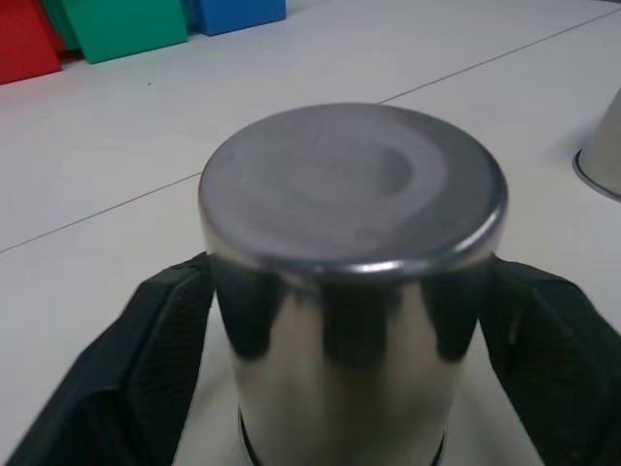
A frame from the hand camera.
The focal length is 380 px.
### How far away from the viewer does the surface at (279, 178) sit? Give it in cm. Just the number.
6.9

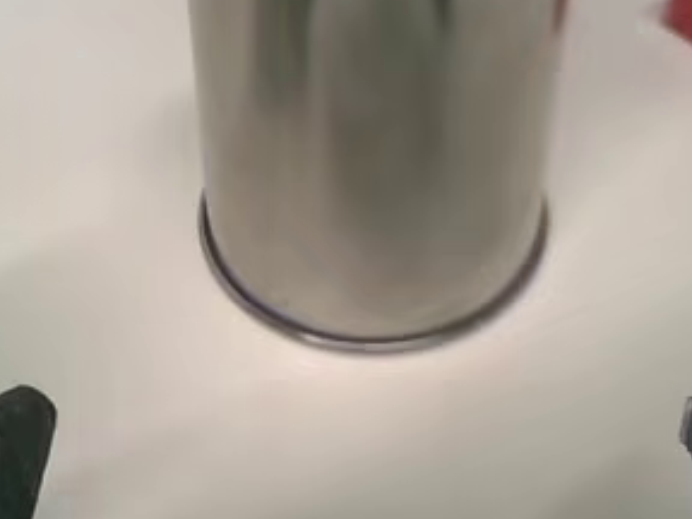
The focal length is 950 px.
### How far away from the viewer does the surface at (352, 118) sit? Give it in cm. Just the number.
12.9

